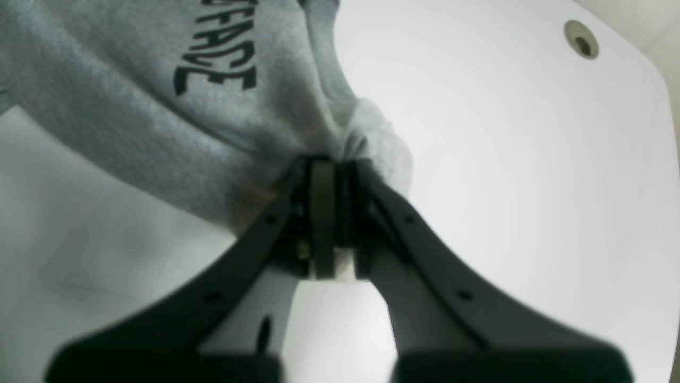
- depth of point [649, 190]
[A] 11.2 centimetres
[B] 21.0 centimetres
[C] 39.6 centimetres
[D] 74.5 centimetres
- C
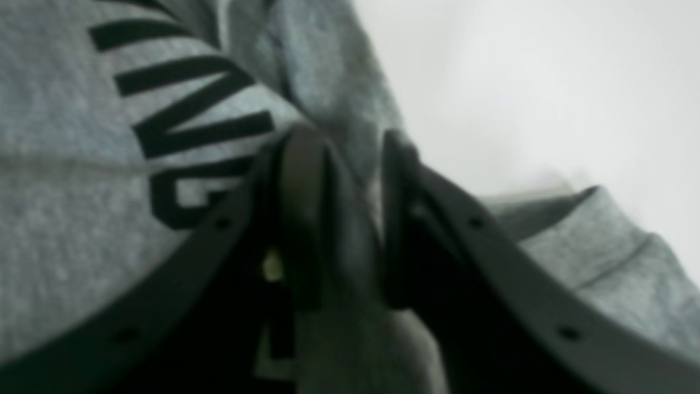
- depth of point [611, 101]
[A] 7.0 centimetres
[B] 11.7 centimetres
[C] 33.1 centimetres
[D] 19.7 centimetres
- D
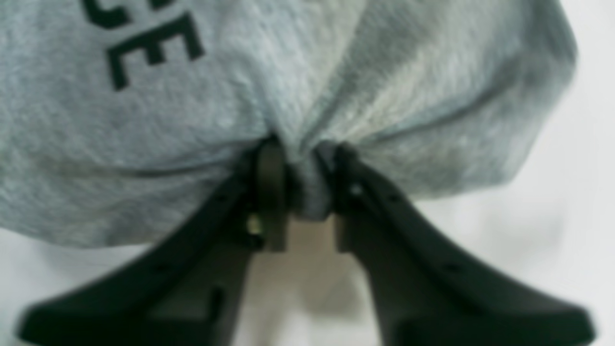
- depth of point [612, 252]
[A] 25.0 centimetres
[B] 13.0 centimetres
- B
